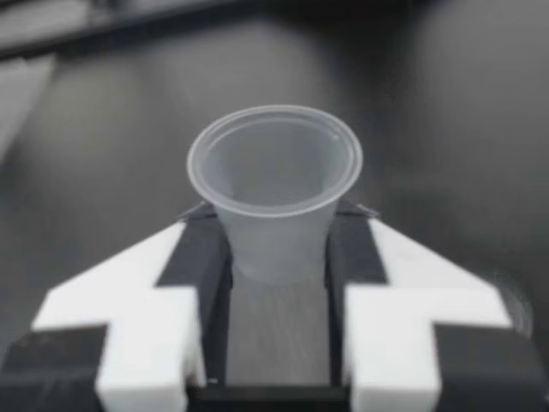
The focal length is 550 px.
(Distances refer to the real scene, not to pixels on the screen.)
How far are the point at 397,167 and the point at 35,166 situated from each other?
0.29 meters

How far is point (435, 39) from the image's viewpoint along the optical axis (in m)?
0.43

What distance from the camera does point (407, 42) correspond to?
436 mm

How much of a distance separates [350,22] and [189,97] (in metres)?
0.16

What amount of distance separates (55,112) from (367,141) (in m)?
0.30

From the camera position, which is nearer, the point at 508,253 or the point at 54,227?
the point at 508,253

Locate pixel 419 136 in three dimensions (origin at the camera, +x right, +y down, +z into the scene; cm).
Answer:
(9.4, -5.0, 34.8)

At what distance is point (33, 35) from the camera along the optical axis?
2.009 feet

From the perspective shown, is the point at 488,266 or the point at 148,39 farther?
the point at 148,39

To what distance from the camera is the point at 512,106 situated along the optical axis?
1.140ft

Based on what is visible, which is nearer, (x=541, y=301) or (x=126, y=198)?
(x=541, y=301)

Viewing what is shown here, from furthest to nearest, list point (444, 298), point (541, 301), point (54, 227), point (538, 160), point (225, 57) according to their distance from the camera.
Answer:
point (225, 57) → point (54, 227) → point (538, 160) → point (541, 301) → point (444, 298)

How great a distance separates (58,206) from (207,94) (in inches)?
5.93

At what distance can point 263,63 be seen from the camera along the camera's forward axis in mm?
471

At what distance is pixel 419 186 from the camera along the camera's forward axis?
1.035ft

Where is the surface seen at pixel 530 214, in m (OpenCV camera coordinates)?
(0.134, 0.000, 0.282)

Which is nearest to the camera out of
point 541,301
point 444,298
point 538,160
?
point 444,298

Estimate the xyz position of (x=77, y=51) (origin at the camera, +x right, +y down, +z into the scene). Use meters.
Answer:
(-0.212, -0.177, 0.594)

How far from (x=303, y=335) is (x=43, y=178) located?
10.40 inches

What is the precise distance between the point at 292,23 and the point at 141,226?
0.27 m

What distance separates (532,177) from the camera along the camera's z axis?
300 mm

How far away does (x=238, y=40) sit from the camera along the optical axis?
0.52m

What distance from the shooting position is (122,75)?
20.59 inches
